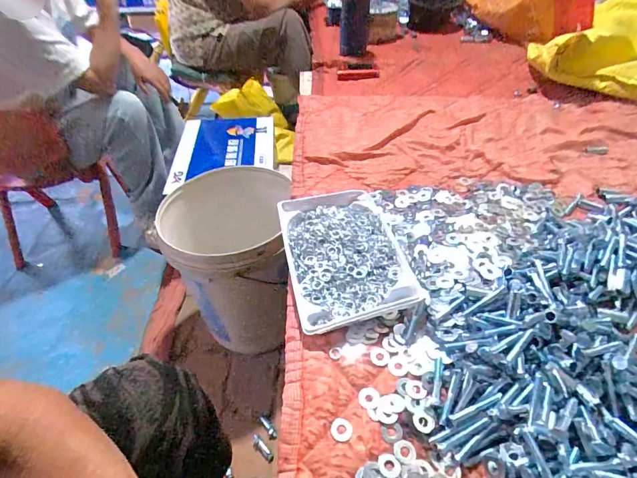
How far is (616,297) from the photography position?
47.6 cm

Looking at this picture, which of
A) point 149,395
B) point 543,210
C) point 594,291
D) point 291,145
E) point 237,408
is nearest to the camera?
point 149,395

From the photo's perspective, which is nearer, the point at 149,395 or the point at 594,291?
the point at 149,395

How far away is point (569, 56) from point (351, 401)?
78.4 centimetres

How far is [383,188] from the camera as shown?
0.658m

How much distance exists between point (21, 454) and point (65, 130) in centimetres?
78.7

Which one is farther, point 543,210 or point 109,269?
point 109,269

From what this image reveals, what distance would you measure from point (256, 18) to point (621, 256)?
92.3 centimetres

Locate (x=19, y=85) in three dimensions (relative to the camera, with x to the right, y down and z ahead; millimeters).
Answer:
(-581, -298, 759)

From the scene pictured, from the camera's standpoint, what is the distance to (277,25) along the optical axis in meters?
0.919

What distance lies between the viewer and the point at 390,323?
19.02 inches

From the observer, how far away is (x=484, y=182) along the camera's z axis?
650mm

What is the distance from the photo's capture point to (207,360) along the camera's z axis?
3.107 feet

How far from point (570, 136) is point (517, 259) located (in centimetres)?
35.7

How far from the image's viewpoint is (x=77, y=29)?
34.25 inches

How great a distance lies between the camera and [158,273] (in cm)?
111.4

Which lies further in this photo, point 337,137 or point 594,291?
point 337,137

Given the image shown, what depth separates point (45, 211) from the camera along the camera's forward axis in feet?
3.951

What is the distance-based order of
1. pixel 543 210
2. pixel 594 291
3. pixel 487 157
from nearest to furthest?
pixel 594 291
pixel 543 210
pixel 487 157

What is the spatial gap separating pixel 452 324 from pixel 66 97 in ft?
2.864

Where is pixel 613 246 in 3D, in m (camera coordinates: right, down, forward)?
(0.376, 0.009, 0.498)

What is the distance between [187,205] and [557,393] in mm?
867

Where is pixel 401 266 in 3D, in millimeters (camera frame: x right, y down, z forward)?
(110, 36, 515)
